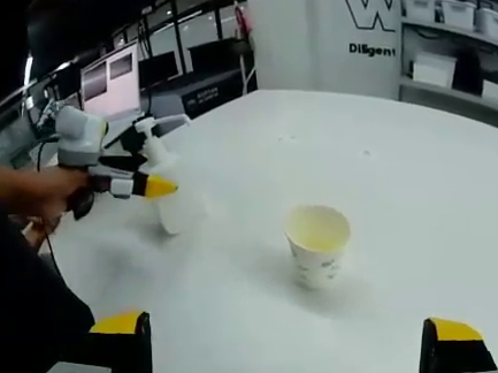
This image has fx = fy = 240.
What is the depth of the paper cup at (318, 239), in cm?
28.9
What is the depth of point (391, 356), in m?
0.202
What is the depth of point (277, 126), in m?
0.733
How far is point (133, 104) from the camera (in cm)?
64.9
